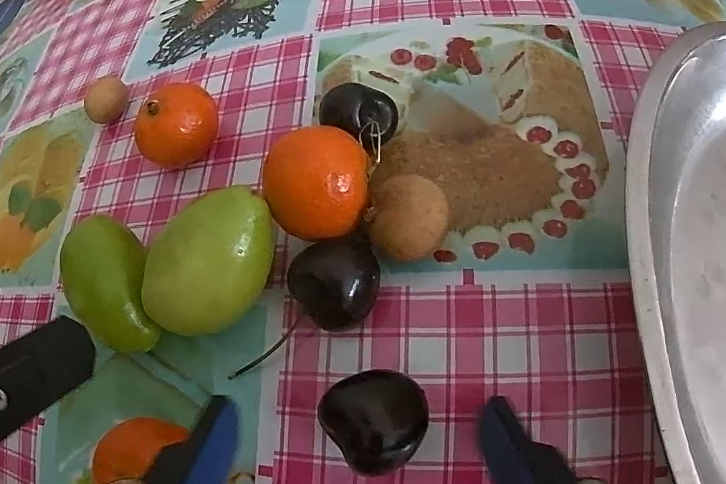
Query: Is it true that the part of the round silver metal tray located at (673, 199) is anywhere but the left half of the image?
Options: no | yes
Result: yes
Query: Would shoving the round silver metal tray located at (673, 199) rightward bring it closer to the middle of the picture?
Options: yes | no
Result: no
